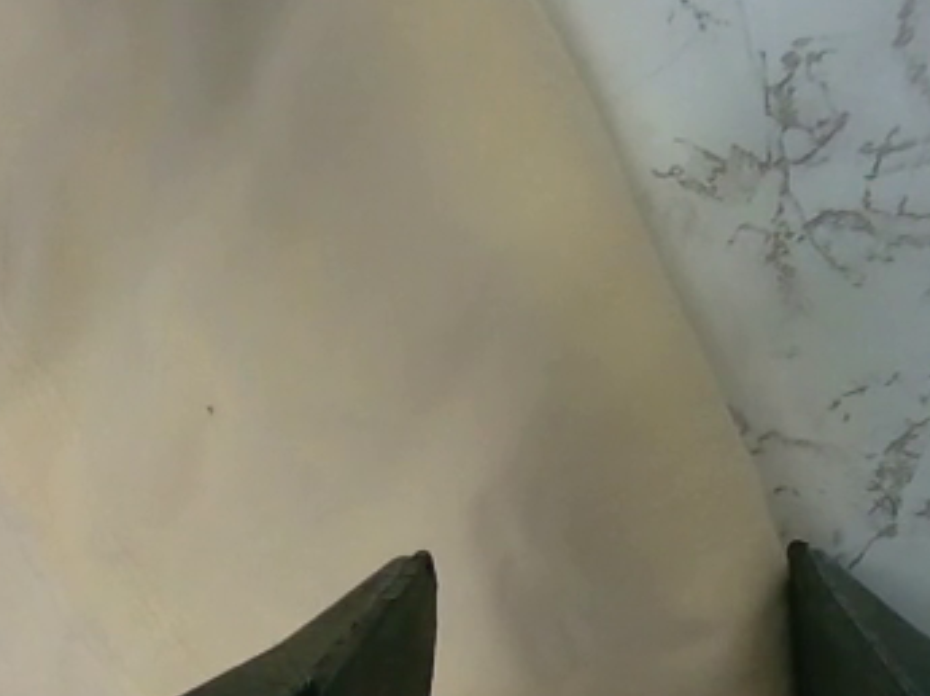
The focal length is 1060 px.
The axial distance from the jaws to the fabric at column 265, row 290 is 3.0 inches.
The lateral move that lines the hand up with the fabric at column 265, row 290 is 2.7 inches left.
